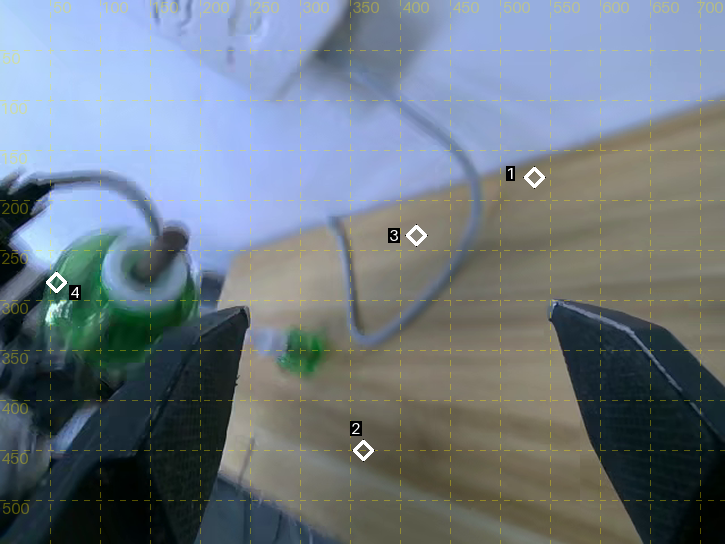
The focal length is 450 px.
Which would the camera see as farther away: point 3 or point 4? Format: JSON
{"estimate": "point 3"}
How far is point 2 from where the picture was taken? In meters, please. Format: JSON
{"estimate_m": 0.363}
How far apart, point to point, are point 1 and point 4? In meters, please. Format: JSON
{"estimate_m": 0.300}
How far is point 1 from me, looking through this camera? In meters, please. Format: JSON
{"estimate_m": 0.314}
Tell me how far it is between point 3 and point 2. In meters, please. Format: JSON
{"estimate_m": 0.189}
